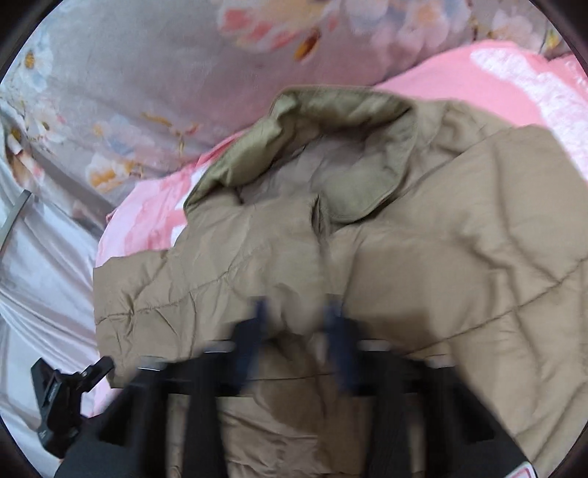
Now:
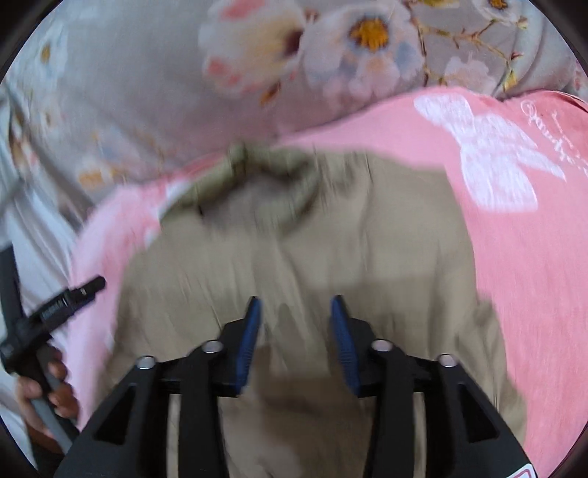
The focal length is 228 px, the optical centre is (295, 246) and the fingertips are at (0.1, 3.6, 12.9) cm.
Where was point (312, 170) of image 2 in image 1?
[410, 111]
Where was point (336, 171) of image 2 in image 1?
[432, 121]
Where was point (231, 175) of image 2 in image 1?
[277, 132]
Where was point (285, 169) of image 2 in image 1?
[366, 110]
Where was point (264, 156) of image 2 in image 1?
[328, 96]
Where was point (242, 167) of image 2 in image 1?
[292, 124]
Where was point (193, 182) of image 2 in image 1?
[225, 153]
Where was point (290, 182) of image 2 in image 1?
[368, 136]
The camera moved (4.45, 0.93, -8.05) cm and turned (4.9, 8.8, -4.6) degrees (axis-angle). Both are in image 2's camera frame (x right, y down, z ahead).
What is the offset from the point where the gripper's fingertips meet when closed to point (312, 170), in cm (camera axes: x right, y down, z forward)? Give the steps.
In image 1: (410, 111)
Lens distortion: too large to triangulate
Depth ~ 21.2 cm
Right of the camera ~ 1.7 cm
Down from the camera ~ -7.4 cm
Offset = (right, down, depth) - fingertips = (1.7, -7.4, 21.2) - (0.1, 3.6, 12.9) = (1.6, -11.0, 8.3) cm
Is that point where the fingertips would close? no
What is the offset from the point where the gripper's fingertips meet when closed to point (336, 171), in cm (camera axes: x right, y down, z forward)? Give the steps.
In image 1: (432, 121)
Lens distortion: too large to triangulate
Depth ~ 23.1 cm
Right of the camera ~ 4.4 cm
Down from the camera ~ -8.0 cm
Offset = (right, down, depth) - fingertips = (4.4, -8.0, 23.1) - (0.1, 3.6, 12.9) = (4.3, -11.6, 10.2) cm
Is that point where the fingertips would close? no
